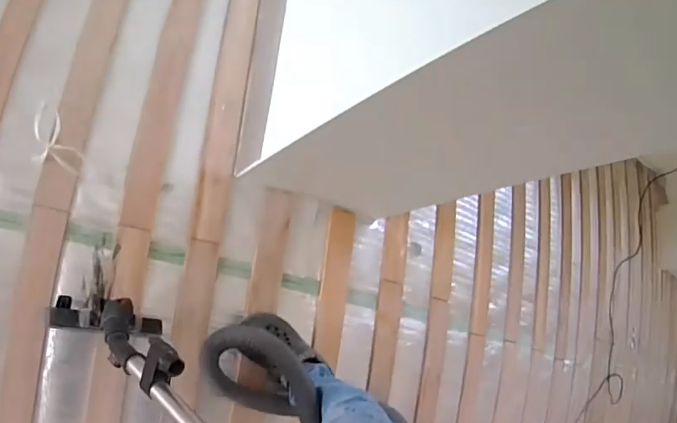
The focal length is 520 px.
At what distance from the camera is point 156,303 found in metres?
1.078

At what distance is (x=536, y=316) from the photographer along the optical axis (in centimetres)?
183.3

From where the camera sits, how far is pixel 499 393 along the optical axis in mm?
1664

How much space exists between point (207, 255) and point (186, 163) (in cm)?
22.9

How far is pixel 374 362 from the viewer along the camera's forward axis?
1378 millimetres

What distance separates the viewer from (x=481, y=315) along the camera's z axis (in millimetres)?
1635

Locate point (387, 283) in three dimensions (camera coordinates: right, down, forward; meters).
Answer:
(0.142, 0.199, 1.457)

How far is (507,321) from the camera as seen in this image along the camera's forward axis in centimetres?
171.5

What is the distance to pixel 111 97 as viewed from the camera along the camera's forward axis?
113.2cm

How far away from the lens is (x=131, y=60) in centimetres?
117.8

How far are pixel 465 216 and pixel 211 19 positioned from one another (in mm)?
980

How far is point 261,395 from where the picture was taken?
1191 mm

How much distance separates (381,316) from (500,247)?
582 mm

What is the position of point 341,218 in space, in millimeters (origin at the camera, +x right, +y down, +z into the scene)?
(8, 20, 1413)

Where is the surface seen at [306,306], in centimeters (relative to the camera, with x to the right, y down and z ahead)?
(-8.1, 24.2, 130.7)

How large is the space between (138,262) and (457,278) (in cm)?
98.3
